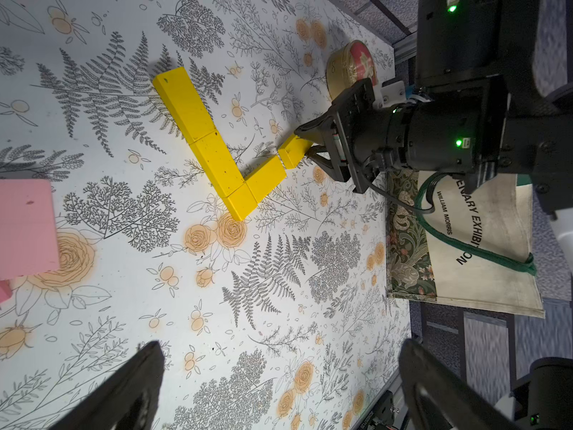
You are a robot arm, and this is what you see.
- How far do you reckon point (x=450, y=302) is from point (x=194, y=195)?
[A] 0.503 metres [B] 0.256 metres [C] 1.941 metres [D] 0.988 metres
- A
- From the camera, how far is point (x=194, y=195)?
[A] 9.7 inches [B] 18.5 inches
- A
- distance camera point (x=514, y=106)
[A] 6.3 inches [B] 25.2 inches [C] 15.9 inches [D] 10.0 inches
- A
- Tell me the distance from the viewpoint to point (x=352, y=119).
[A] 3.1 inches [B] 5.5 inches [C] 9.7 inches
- C
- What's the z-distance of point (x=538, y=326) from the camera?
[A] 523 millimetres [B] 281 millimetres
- A
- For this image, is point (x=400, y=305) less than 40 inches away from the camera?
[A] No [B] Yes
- B
